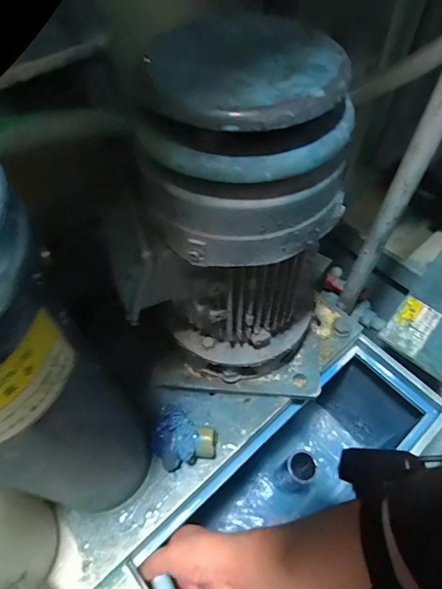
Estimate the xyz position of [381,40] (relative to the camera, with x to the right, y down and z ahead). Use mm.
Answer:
(218, -345, 514)

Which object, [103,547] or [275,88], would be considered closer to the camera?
[275,88]

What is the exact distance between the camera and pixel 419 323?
58.5 centimetres

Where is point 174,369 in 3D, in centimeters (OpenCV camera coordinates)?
(-6.3, 10.2, 51.5)

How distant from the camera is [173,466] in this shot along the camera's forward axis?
1.417 ft

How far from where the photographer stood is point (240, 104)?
0.728 ft

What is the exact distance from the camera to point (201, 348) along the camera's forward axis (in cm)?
45.6

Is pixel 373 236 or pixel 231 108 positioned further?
pixel 373 236

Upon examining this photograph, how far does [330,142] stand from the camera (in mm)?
252

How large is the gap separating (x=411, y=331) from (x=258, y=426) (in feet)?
0.927

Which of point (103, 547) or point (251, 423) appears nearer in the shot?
point (103, 547)

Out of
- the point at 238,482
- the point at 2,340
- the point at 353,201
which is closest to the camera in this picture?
the point at 2,340

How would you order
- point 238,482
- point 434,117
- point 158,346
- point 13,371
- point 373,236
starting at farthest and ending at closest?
point 238,482 → point 158,346 → point 373,236 → point 434,117 → point 13,371

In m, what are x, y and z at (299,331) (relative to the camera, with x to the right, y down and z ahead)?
(0.097, 0.046, 0.470)

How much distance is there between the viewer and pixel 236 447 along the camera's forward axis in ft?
1.529

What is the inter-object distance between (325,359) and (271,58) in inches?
15.08

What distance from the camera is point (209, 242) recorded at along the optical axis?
289 millimetres

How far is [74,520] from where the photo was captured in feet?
1.369

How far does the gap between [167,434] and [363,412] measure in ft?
1.555

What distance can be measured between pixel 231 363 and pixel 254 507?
1.321 ft

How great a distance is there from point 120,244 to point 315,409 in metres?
0.594

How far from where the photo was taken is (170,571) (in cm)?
41.6

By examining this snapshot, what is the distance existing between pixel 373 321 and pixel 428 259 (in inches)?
7.90
